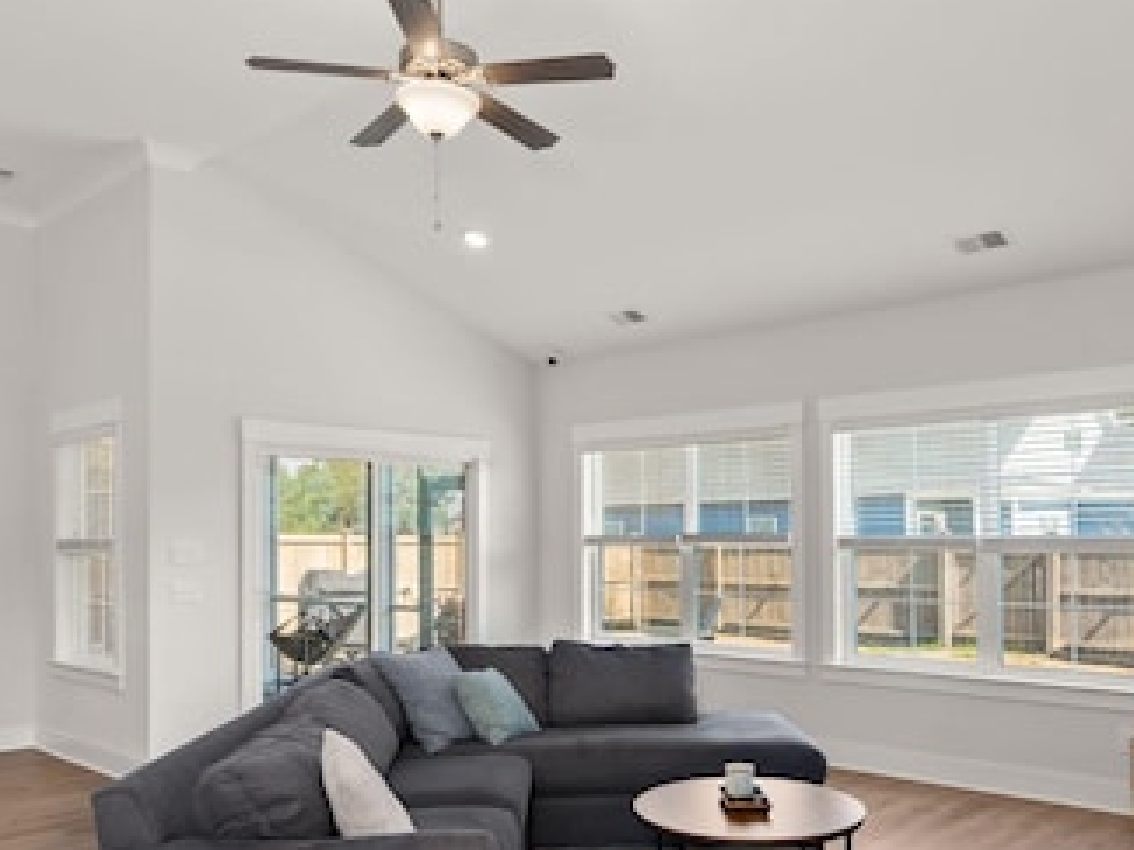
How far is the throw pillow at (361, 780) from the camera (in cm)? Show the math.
Edge pixels: (324, 729), (398, 835)
Real size ≈ 35.3 cm
Size in the image = sqrt((398 - 324)^2 + (835 - 729)^2) = 129 px
Focal length ≈ 1040 px
Depth = focal length * real size / size in the image = 1040 * 35.3 / 129 = 284.6 cm
